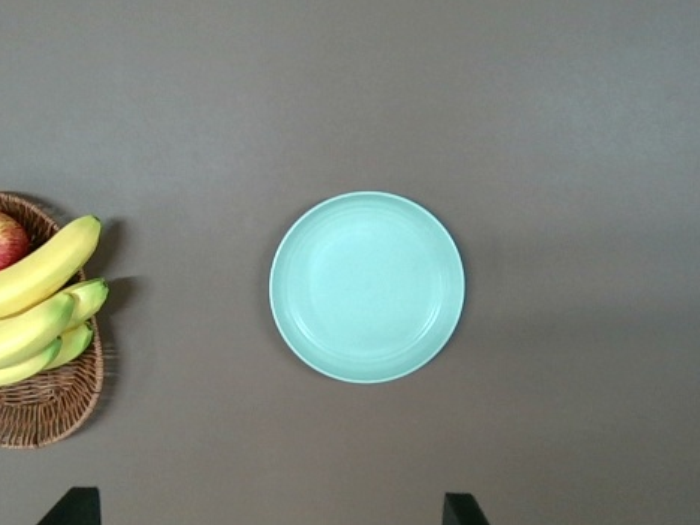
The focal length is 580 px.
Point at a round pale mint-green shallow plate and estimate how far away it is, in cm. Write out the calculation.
Position in the image: (367, 280)
Opposite edges: (269, 287), (464, 287)
Apparent span = 464 - 269 = 195 px
Physical span ≈ 20.0 cm
Distance from the camera = focal length · physical span / apparent span = 580 · 20.0 / 195 = 59.5 cm
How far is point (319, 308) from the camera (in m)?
0.62
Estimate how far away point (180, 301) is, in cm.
62.9
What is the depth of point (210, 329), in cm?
63.4
